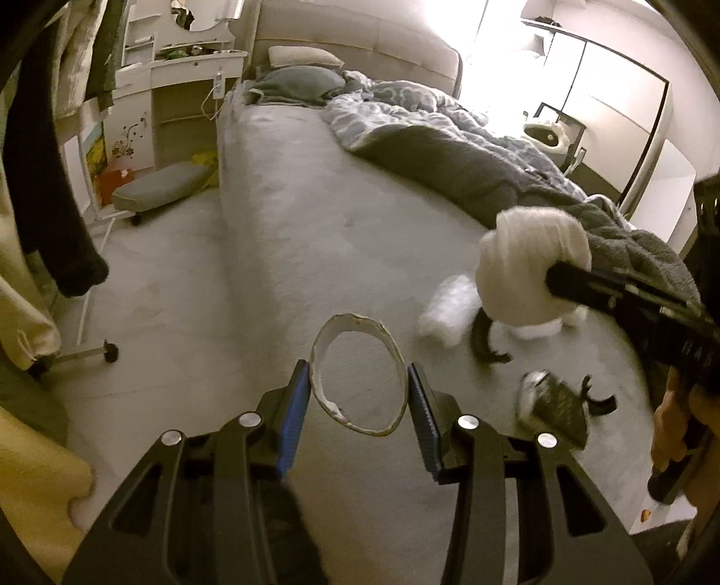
Q1. How much larger is the depth of the surface at <161, 372> than that of the surface at <500, 250>?
A1. 41.0 cm.

Q2. Of the surface at <243, 101> and the surface at <355, 297>, which lies nearer to the camera?
A2. The surface at <355, 297>.

Q3. What's the range from the camera to the surface at <324, 229>?
A3. 29.2 cm.

